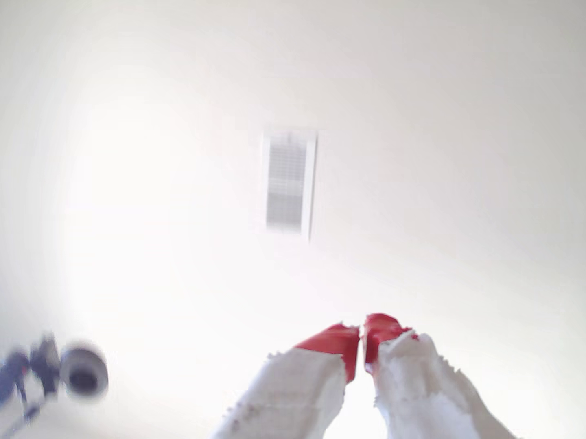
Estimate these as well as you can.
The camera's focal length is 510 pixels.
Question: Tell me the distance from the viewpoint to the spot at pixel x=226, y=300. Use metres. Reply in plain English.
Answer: In this image, the depth of the spot at pixel x=226, y=300 is roughly 0.950 metres.

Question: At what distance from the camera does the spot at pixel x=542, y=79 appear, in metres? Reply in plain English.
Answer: Relative to the camera, the spot at pixel x=542, y=79 sits at a depth of 0.781 metres.

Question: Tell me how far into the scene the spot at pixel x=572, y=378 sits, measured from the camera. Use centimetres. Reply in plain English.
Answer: The depth of the spot at pixel x=572, y=378 is 86.1 centimetres.

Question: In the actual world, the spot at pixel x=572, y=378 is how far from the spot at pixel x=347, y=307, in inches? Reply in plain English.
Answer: Straight-line distance, the spot at pixel x=572, y=378 to the spot at pixel x=347, y=307: 20.4 inches.

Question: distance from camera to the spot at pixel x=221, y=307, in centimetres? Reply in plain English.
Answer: Looking through the camera, the spot at pixel x=221, y=307 is about 95.4 centimetres away.

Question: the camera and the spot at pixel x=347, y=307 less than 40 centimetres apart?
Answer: no

